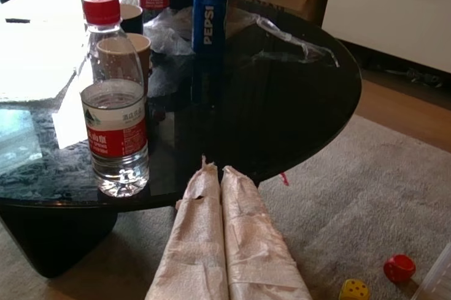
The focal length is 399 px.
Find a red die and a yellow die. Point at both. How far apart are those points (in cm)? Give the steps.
Red die: pixel (400, 268), depth ≈ 90.8 cm
Yellow die: pixel (353, 293), depth ≈ 85.5 cm
Gap in the image plane ≈ 13.8 cm
Depth gap = 90.8 − 85.5 = 5.3 cm
Distance = √(gap in the image plane² + depth gap²) = √(13.8² + 5.3²) = 14.8 cm
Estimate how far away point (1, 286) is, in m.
0.92
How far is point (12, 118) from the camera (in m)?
0.61
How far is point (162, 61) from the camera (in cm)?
79.2
